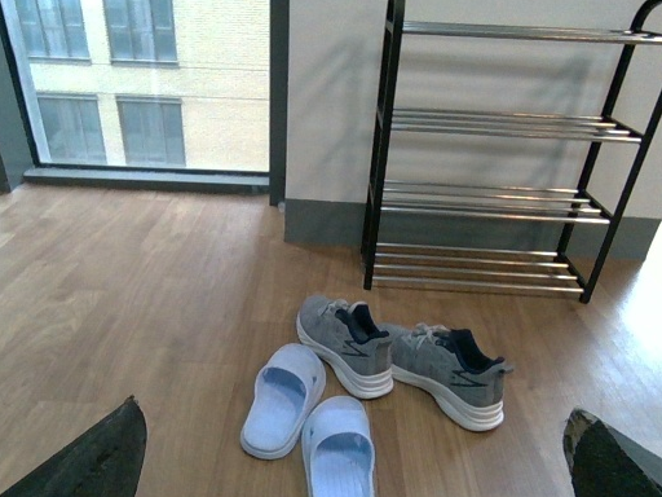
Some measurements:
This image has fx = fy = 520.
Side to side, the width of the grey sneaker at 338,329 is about 106 millimeters.
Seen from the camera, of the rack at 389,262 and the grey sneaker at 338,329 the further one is the rack.
